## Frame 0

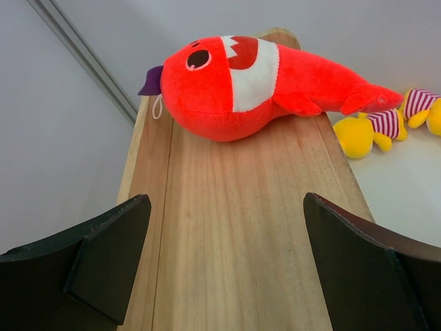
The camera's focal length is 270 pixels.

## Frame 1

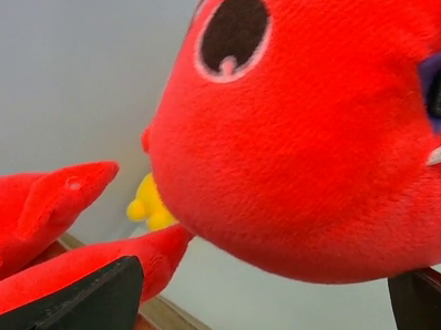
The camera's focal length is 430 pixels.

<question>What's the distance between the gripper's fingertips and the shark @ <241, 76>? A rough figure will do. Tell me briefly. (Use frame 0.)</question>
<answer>Approximately 5 in.</answer>
